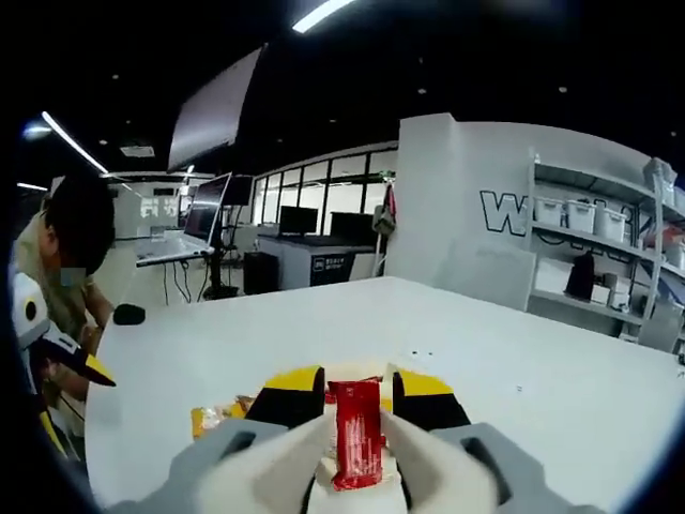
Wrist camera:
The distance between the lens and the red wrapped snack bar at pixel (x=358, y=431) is 3.7 inches.
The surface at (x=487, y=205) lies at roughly 83.1 inches from the camera.
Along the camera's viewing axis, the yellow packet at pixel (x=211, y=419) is 6.9 inches out.
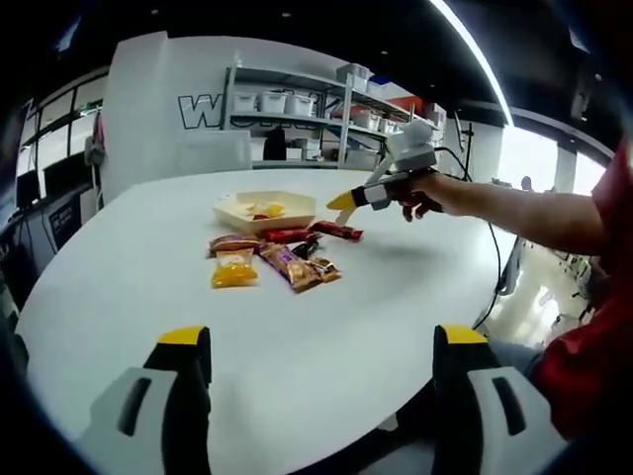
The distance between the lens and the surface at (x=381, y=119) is 110.0 inches.
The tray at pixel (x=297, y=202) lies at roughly 18.8 inches from the camera.
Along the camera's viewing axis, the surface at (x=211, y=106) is 77.0 inches out.
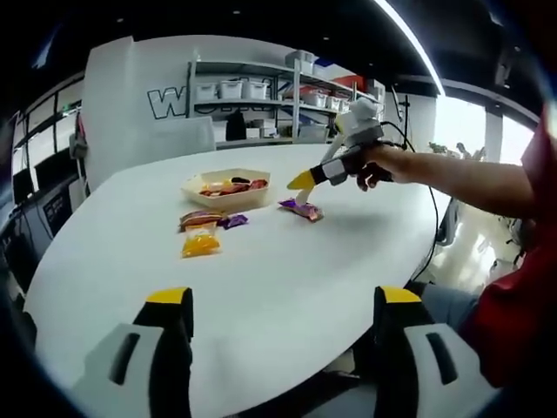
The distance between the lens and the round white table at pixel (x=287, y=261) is 8.8 inches.
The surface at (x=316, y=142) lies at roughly 100.2 inches from the camera.
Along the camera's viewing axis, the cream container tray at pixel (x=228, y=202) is 13.1 inches out.
